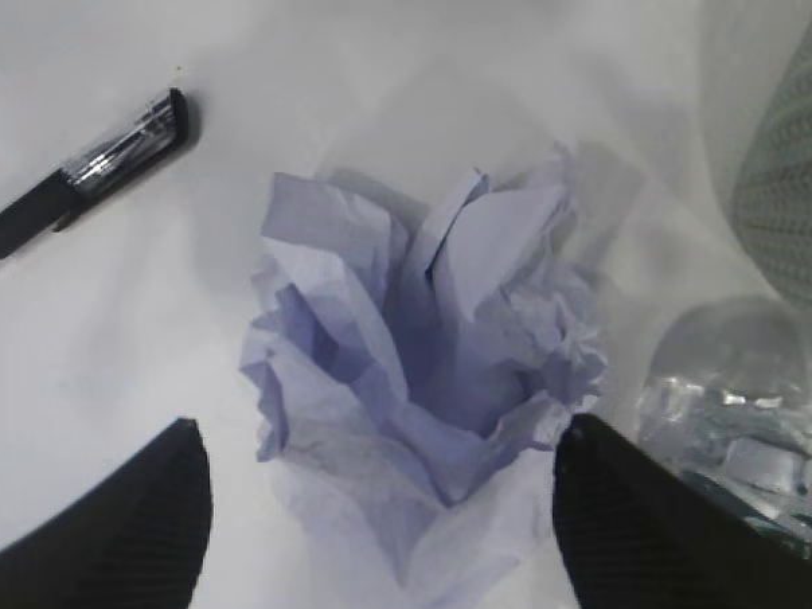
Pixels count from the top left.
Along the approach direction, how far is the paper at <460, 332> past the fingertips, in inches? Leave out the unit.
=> 1.6
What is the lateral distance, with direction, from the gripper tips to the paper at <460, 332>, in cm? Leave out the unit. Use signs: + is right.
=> +2.1
